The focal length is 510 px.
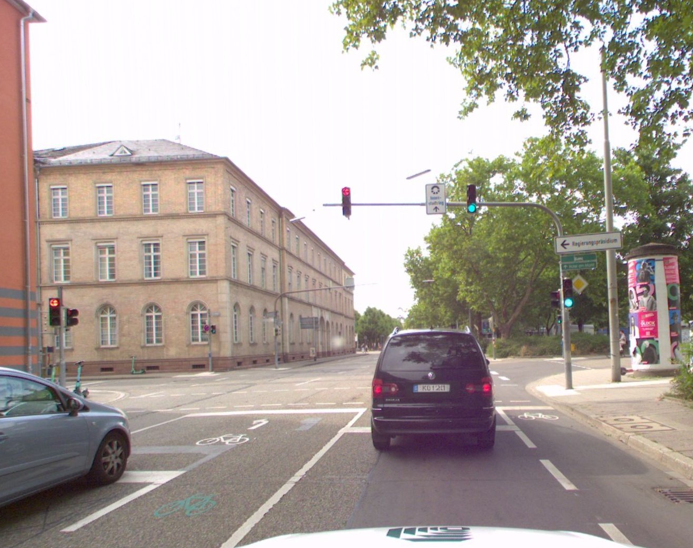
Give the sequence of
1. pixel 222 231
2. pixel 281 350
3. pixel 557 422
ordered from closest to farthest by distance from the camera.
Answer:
1. pixel 557 422
2. pixel 222 231
3. pixel 281 350

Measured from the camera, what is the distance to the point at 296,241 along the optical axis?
170ft

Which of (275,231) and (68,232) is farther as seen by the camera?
(275,231)

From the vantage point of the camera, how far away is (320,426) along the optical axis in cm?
926

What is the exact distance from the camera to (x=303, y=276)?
2117 inches

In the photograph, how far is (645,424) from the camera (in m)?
7.36

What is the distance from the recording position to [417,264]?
59216mm

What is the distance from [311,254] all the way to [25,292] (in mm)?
40891

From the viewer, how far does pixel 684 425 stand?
696 centimetres

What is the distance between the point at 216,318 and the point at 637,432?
98.8 feet

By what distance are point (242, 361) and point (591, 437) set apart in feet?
101

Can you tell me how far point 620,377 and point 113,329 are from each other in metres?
31.4

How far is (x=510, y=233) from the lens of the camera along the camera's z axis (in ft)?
105

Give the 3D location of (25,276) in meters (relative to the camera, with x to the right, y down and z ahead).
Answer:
(-9.71, 0.19, 17.50)

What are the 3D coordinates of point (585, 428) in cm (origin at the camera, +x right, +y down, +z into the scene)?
(408, 257, 795)

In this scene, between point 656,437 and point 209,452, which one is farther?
point 209,452

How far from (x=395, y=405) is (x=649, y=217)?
33791mm

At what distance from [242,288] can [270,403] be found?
24.6m

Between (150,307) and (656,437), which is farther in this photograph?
(150,307)

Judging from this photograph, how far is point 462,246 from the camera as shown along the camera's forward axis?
36883 mm

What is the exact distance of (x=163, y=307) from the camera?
34939 mm

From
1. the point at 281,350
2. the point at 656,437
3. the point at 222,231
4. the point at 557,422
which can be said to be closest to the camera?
the point at 656,437

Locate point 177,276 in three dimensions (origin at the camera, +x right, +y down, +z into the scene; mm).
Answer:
(-10548, 295, 35067)
